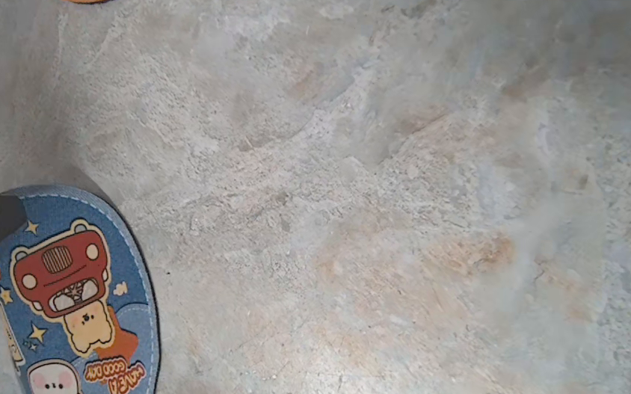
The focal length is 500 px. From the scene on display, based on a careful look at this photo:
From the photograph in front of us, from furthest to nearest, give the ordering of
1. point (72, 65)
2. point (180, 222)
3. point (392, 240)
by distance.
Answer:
1. point (72, 65)
2. point (180, 222)
3. point (392, 240)

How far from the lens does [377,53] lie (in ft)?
0.745

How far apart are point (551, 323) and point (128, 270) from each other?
241 mm

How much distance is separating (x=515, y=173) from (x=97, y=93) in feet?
0.868

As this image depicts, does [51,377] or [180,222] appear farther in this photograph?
[51,377]

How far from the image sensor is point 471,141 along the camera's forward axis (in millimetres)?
207

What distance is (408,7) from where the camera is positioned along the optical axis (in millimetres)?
219

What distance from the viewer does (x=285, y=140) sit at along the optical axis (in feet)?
0.832

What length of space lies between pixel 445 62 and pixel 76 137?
257mm

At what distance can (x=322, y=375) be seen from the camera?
247 mm

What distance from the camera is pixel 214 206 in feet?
0.921

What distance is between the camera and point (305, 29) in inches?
9.68

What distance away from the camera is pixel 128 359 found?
31.7 centimetres

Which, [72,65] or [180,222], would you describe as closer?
[180,222]

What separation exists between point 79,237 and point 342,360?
0.198 metres

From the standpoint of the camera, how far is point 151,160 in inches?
12.04

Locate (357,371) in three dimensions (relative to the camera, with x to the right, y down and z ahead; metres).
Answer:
(0.020, 0.078, 0.237)

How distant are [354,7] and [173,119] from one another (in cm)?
12.5

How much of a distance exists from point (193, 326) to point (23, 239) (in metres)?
0.150

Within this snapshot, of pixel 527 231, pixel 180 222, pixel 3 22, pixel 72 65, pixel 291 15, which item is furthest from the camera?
pixel 3 22

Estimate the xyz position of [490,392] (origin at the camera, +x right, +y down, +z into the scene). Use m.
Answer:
(0.071, 0.075, 0.205)

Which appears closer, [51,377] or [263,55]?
[263,55]

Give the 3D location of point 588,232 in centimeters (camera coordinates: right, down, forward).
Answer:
(9.9, 1.2, 18.6)
